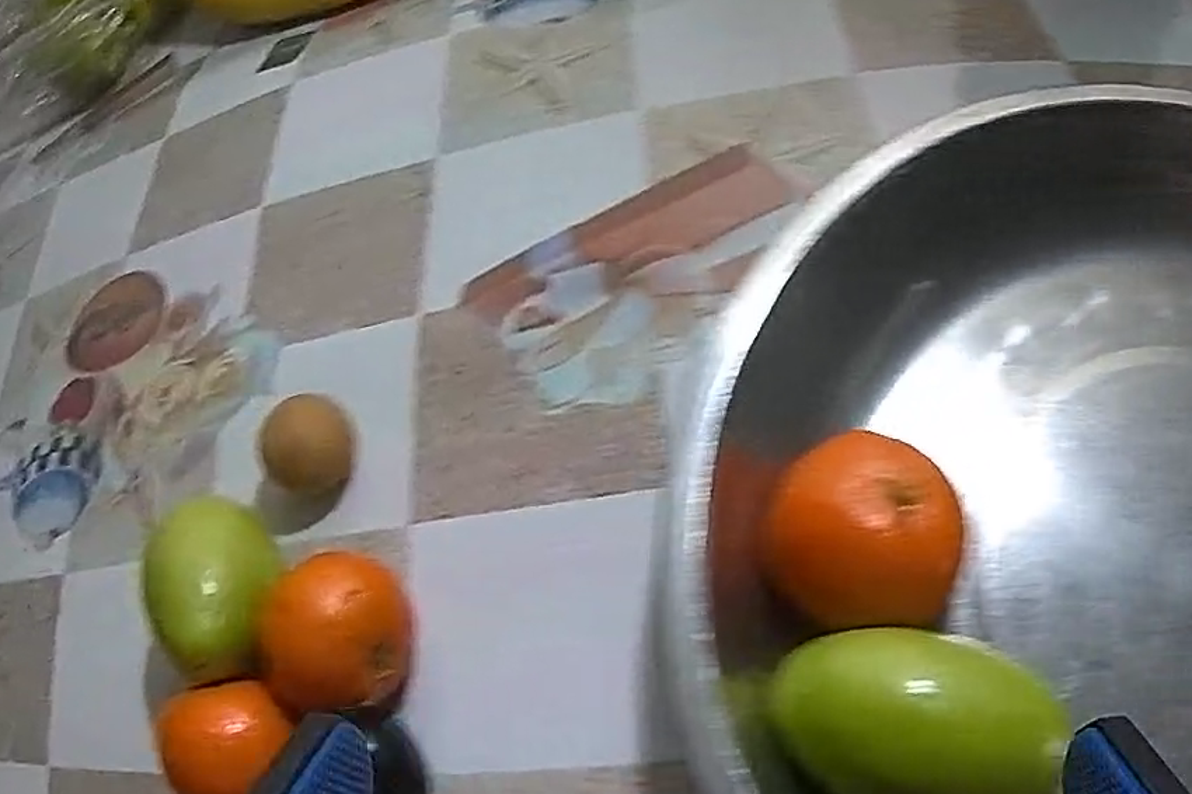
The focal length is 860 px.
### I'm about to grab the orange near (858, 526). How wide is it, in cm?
3.8

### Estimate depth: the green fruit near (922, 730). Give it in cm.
14.0

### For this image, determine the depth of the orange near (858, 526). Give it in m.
0.155

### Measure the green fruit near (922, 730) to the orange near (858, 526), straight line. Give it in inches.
1.5

